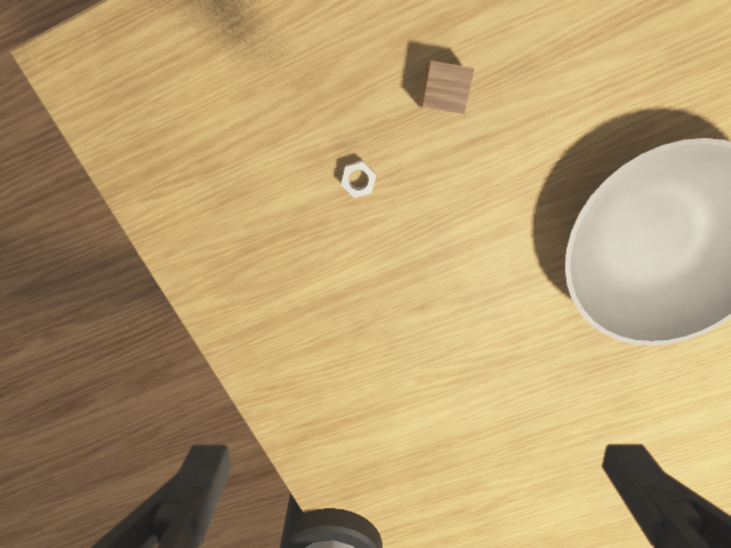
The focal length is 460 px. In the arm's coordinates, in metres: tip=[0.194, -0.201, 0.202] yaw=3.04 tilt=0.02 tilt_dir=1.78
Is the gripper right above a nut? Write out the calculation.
Nut: at (358, 190)
Going straight down, the gripper lands at: (384, 223)
Offset right in the picture ≈ -0.016 m
Offset up in the picture ≈ 0.023 m
Picture right, in the arm's axes = (cos(yaw), sin(yaw)) = (cos(3.04), sin(3.04)) = (-0.995, 0.101)
Picture up, in the arm's axes = (-sin(yaw), cos(yaw)) = (-0.101, -0.995)
Move = offset right × picture right + offset up × picture up = -0.016 × (-0.995, 0.101) + 0.023 × (-0.101, -0.995) = (0.014, -0.025) m
Target = tip + move = (0.194, -0.201) + (0.014, -0.025) = (0.208, -0.226) m
Distance to move = √(0.014² + (-0.025)²) = 0.029 m
Lined up (within 0.02 m)? 0.029 ≥ 0.02, so no
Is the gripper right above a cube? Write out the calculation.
Cube: at (446, 87)
Going straight down, the gripper lands at: (384, 223)
Offset right in the picture ≈ 0.032 m
Offset up in the picture ≈ 0.082 m
Picture right, in the arm's axes = (cos(yaw), sin(yaw)) = (cos(3.04), sin(3.04)) = (-0.995, 0.101)
Picture up, in the arm's axes = (-sin(yaw), cos(yaw)) = (-0.101, -0.995)
Move = offset right × picture right + offset up × picture up = 0.032 × (-0.995, 0.101) + 0.082 × (-0.101, -0.995) = (-0.040, -0.078) m
Target = tip + move = (0.194, -0.201) + (-0.040, -0.078) = (0.154, -0.279) m
Distance to move = √((-0.040)² + (-0.078)²) = 0.088 m
Lined up (within 0.02 m)? 0.088 ≥ 0.02, so no
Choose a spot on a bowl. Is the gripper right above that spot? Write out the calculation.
Bowl: at (657, 246)
Going straight down, the gripper lands at: (384, 223)
Offset right in the picture ≈ 0.178 m
Offset up in the picture ≈ -0.016 m
Picture right, in the arm's axes = (cos(yaw), sin(yaw)) = (cos(3.04), sin(3.04)) = (-0.995, 0.101)
Picture up, in the arm's axes = (-sin(yaw), cos(yaw)) = (-0.101, -0.995)
Move = offset right × picture right + offset up × picture up = 0.178 × (-0.995, 0.101) + (-0.016) × (-0.101, -0.995) = (-0.175, 0.034) m
Target = tip + move = (0.194, -0.201) + (-0.175, 0.034) = (0.019, -0.167) m
Distance to move = √((-0.175)² + 0.034²) = 0.178 m
Lined up (within 0.02 m)? 0.178 ≥ 0.02, so no
